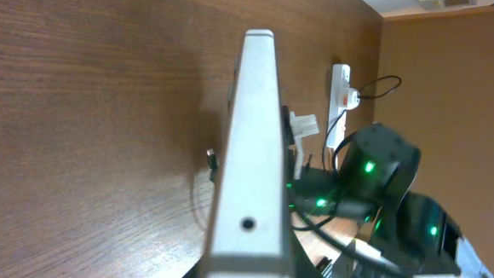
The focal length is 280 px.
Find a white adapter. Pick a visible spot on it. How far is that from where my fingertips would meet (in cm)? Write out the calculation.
Where the fingertips would meet: pixel (259, 223), depth ≈ 9.5 cm
White adapter: pixel (343, 95), depth ≈ 65.3 cm
Forward = object depth - fingertip depth = 65.3 - 9.5 = 55.8 cm
Right of the fingertips ≈ 19.4 cm
Down from the fingertips ≈ -10.4 cm
Straight-line distance = sqrt(forward^2 + right^2 + down^2) = sqrt(55.8^2 + 19.4^2 + (-10.4)^2) = 60.0 cm
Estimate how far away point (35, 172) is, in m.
0.224
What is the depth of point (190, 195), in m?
0.360
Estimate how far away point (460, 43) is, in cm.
84.6
